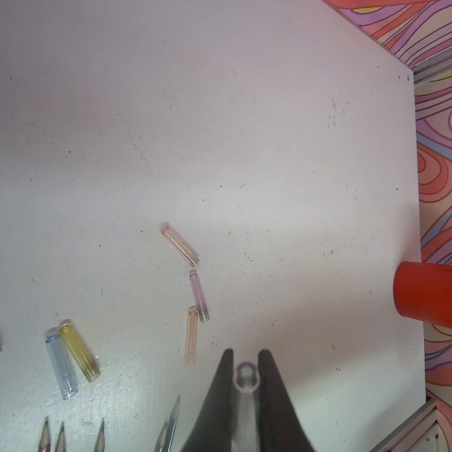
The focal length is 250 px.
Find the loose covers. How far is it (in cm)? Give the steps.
Pixel: (81, 353)
Endpoints: (61, 324), (97, 377)
Apparent size = √((97 − 61)² + (377 − 324)²) = 64 px
True size ≈ 5.2 cm
Distance = focal length × true size / apparent size = 250 × 5.2 / 64 = 20.3 cm
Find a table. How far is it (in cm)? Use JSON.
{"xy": [156, 117], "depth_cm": 25.3}
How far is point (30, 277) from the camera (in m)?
0.193
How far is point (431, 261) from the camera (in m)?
0.597
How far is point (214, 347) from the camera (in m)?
0.275
